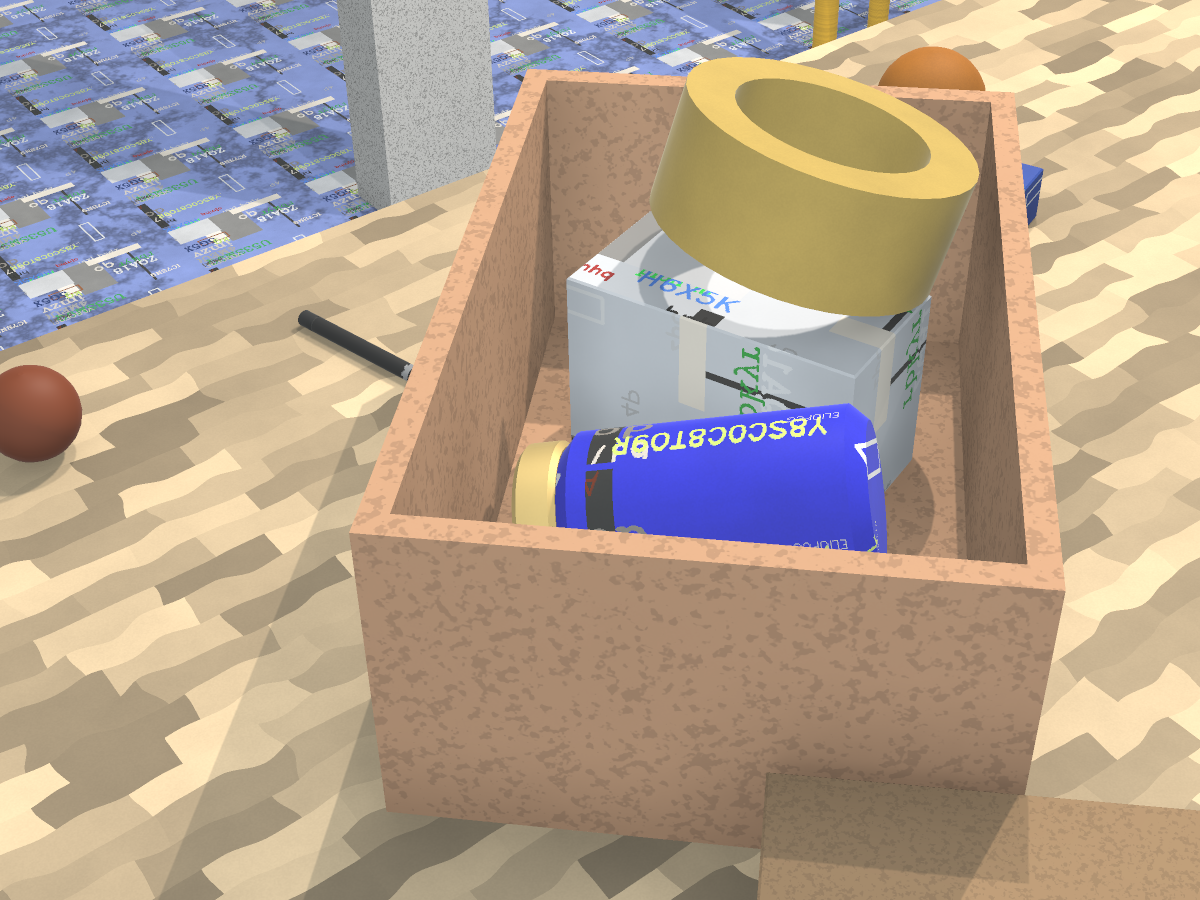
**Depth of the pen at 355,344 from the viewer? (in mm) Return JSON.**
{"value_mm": 776}

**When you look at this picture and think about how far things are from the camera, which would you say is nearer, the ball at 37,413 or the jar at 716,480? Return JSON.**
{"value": "jar"}

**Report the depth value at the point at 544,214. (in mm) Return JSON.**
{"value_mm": 746}

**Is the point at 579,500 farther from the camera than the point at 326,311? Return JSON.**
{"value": false}

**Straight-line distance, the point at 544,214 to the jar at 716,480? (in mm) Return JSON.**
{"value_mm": 223}

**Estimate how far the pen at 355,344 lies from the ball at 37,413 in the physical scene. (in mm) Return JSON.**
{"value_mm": 143}

